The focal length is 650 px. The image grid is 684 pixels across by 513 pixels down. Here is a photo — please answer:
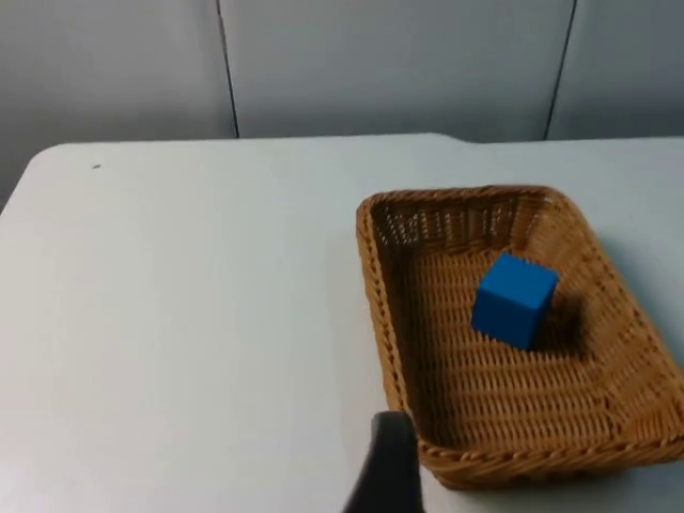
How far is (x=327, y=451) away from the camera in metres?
0.481

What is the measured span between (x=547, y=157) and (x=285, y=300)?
37.7 cm

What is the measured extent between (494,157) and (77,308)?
0.484 meters

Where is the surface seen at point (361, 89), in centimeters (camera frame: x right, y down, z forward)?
(2.0, -22.6, 82.7)

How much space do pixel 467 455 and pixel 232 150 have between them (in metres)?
0.510

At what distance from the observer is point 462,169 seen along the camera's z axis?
0.759 m

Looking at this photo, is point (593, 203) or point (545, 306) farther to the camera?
point (593, 203)

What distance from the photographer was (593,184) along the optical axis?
2.405 feet

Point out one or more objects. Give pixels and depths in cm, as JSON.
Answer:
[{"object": "basket", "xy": [384, 310], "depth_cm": 50.0}, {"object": "blue cube", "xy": [513, 300], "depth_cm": 50.8}]

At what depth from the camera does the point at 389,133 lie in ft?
2.856

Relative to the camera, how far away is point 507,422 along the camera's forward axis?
488 millimetres

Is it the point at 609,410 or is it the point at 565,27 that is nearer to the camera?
the point at 609,410

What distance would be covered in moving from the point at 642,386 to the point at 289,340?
0.277m

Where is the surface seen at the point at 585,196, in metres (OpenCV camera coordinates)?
(0.259, -0.079, 0.716)

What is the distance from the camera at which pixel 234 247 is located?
2.155ft

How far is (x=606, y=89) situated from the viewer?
832mm

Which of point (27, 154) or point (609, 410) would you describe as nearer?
point (609, 410)

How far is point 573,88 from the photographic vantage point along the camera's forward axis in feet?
2.722
